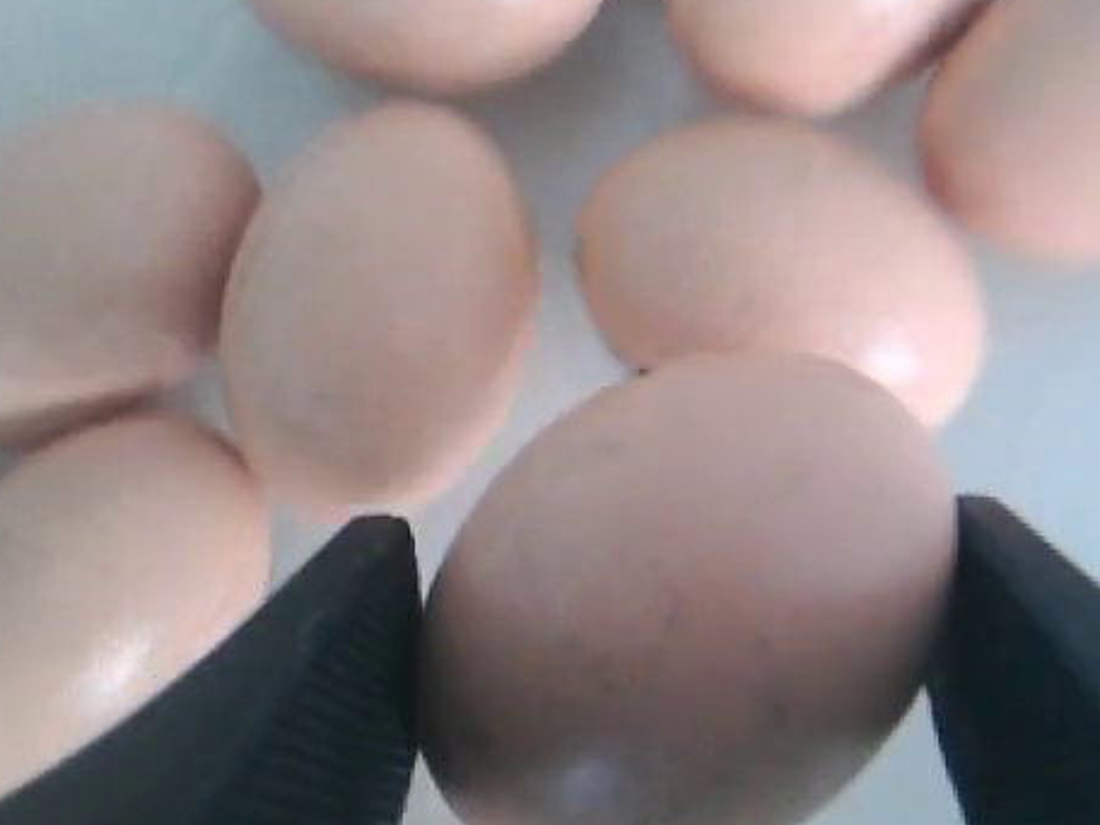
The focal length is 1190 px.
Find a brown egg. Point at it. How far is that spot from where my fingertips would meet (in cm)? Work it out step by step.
Where the fingertips would meet: at (669, 598), depth ~ 12.0 cm
Brown egg: at (683, 613), depth ~ 8.9 cm
Ahead = object depth - fingertip depth = 8.9 - 12.0 = -3.1 cm
Right of the fingertips ~ 0.1 cm
Down from the fingertips ~ -0.8 cm
Total distance = sqrt(ahead**2 + right**2 + down**2) = sqrt((-3.1)**2 + 0.1**2 + (-0.8)**2) = 3.2 cm
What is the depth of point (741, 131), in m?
0.148
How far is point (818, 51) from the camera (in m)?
0.160
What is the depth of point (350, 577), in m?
0.096
